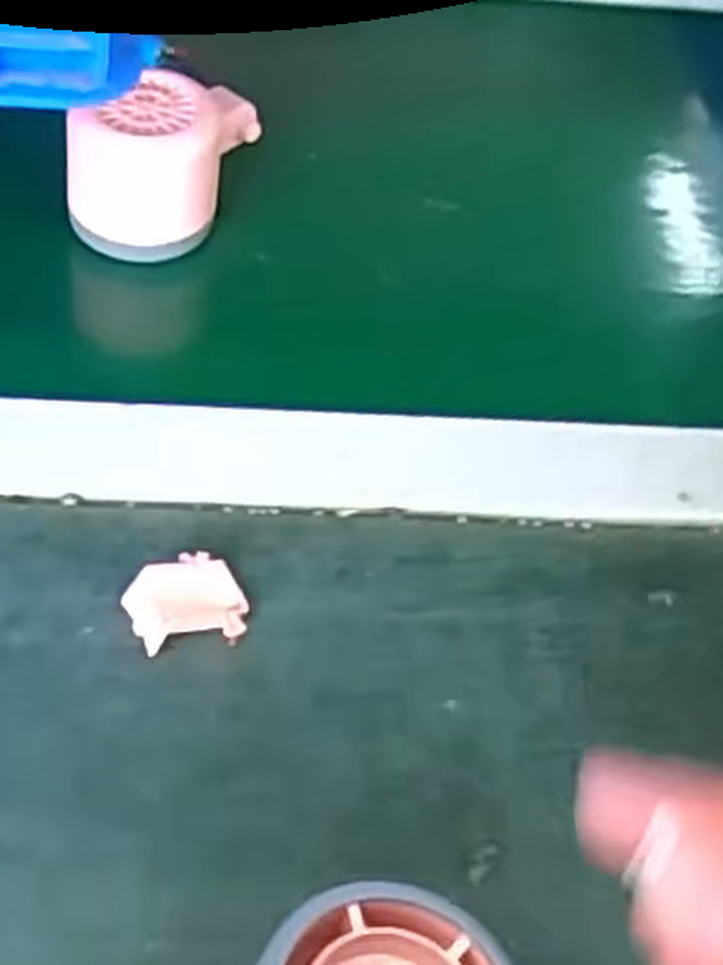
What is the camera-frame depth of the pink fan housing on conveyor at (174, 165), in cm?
46.1
